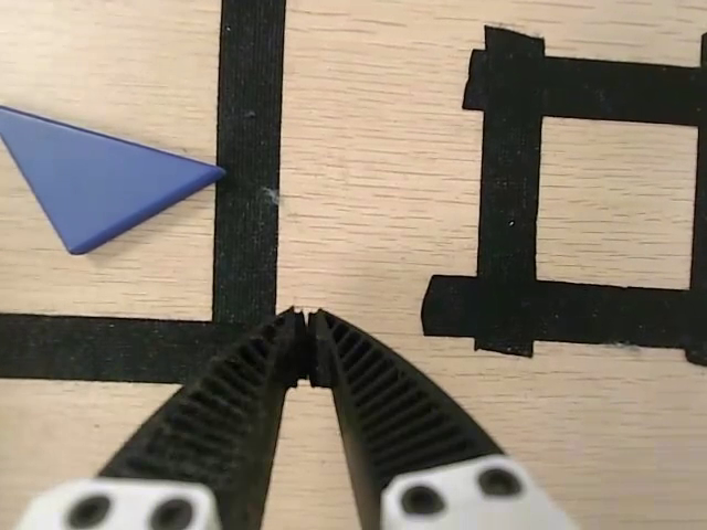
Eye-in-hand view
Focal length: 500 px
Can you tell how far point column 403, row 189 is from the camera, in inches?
The depth is 6.0 inches.

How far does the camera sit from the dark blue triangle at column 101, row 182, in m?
I'd estimate 0.137 metres.

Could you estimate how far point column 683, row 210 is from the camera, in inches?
6.2 inches from the camera.

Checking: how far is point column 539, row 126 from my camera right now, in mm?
Maybe 155 millimetres.

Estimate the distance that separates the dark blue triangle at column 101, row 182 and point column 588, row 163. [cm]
Estimated: 14.3 centimetres.

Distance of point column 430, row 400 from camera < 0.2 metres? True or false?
True

